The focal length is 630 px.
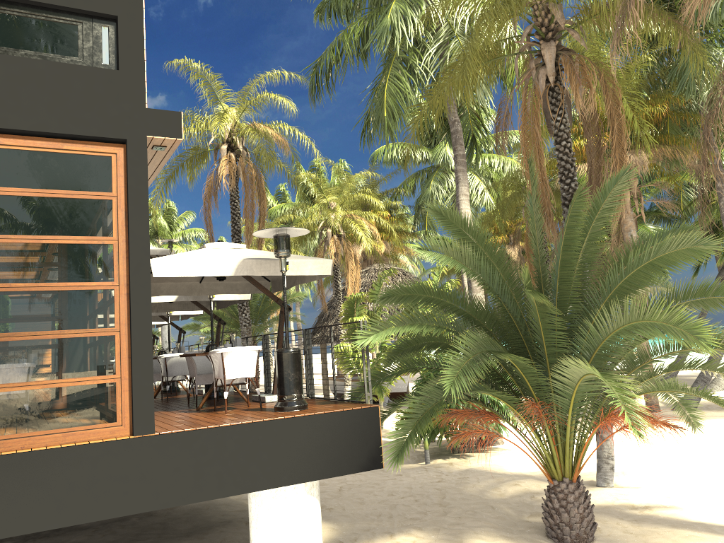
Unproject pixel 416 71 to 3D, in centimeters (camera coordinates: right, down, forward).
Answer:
(134, -466, 1549)

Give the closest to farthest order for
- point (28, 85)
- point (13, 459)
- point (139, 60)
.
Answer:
1. point (13, 459)
2. point (28, 85)
3. point (139, 60)

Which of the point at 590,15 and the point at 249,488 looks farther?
the point at 590,15

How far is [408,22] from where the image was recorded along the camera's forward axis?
1416 centimetres

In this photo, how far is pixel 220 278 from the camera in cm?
887

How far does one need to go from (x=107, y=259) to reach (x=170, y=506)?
2471 mm

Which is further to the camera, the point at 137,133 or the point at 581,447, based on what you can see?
the point at 581,447

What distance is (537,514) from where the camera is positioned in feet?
28.8

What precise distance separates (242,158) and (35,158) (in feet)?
56.5

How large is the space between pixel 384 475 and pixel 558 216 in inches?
624

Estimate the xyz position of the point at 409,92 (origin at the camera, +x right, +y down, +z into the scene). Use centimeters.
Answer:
(115, -408, 1531)

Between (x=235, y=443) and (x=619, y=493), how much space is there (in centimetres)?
608

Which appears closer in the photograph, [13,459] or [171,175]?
[13,459]

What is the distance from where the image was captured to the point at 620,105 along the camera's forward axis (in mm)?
9805

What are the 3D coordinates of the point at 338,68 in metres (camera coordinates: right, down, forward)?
(-0.68, -5.46, 17.96)

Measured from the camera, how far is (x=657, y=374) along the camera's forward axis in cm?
793

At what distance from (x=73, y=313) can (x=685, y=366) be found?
23.3 feet

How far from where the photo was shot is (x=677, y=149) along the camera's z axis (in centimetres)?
1785

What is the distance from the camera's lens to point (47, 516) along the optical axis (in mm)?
5526

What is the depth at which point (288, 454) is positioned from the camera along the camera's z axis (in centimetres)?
666

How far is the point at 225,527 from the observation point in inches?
339

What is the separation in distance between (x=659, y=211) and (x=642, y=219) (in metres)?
1.34

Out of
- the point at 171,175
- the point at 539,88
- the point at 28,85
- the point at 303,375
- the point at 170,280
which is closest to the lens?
the point at 28,85
